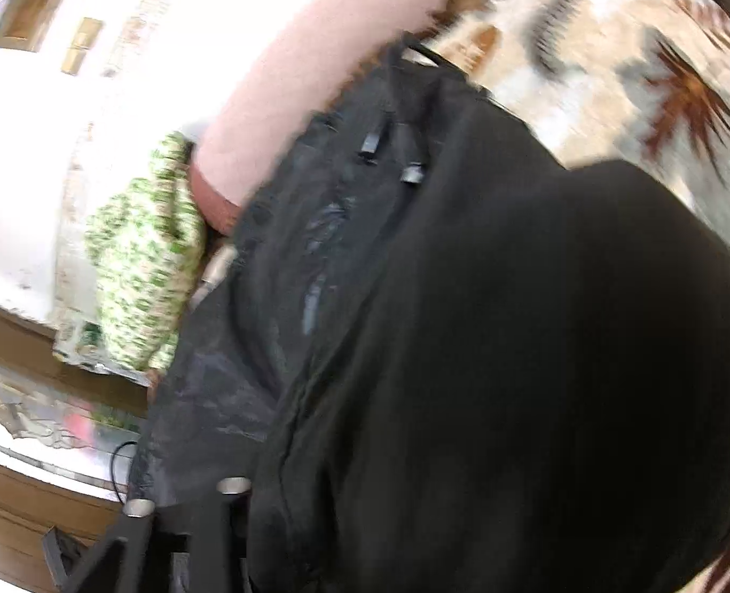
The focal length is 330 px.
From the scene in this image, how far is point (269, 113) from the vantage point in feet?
1.56

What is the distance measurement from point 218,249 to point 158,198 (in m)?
0.17

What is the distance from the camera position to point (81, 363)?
2.710 ft

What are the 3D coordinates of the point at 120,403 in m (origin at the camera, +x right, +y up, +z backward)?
(-0.932, -0.377, -0.943)

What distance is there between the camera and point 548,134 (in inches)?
6.90

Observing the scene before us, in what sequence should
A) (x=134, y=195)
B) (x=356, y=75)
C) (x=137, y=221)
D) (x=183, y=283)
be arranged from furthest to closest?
(x=134, y=195)
(x=183, y=283)
(x=137, y=221)
(x=356, y=75)

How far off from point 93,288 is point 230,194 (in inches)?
33.71

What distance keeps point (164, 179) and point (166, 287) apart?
233 mm

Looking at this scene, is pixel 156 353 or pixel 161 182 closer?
pixel 161 182

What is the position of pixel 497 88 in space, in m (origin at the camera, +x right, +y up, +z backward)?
(0.117, 0.189, -0.233)

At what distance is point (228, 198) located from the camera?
1.844 ft

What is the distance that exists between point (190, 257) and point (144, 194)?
0.18 m

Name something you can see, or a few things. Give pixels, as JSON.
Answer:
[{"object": "jacket", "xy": [548, 370]}]

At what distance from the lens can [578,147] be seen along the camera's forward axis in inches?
6.06

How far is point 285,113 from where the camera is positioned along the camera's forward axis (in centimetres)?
47.4

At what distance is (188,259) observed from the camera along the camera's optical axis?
0.55m

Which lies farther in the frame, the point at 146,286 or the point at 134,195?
the point at 134,195

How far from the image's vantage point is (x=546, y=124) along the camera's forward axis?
180 mm
